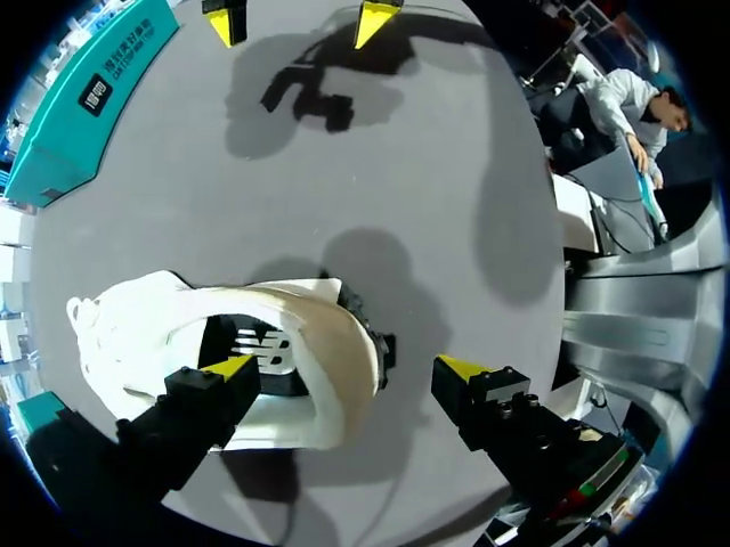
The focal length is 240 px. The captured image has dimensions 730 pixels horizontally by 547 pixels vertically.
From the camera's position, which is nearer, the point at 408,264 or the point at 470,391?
the point at 470,391

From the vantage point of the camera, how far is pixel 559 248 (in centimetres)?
21.1

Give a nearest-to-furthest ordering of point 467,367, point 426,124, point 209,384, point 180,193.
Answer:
point 209,384, point 467,367, point 180,193, point 426,124

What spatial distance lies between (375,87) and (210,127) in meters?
0.177

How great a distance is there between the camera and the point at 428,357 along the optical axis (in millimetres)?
191

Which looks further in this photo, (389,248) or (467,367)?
(389,248)

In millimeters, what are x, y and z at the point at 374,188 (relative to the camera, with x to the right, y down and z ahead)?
(14, -70, 193)

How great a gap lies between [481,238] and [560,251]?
0.128 metres

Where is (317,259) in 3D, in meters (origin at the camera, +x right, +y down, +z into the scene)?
(-0.031, -0.011, 0.186)

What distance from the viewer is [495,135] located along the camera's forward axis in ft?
0.687

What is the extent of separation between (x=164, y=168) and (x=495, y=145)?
35.6 cm

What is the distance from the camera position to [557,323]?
208mm

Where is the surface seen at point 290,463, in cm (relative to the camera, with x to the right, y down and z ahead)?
(-6.5, 18.5, 17.4)

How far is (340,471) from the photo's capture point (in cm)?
17.8

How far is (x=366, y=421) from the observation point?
183 millimetres

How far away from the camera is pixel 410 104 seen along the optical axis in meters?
0.201

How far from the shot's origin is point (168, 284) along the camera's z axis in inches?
6.51

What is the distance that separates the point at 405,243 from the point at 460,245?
0.169ft

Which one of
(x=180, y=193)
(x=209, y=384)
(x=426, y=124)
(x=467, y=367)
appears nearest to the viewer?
(x=209, y=384)

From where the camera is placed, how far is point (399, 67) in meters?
0.203

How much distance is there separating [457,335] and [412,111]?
0.222 meters

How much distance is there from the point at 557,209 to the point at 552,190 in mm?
24

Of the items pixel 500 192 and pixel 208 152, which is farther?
pixel 500 192
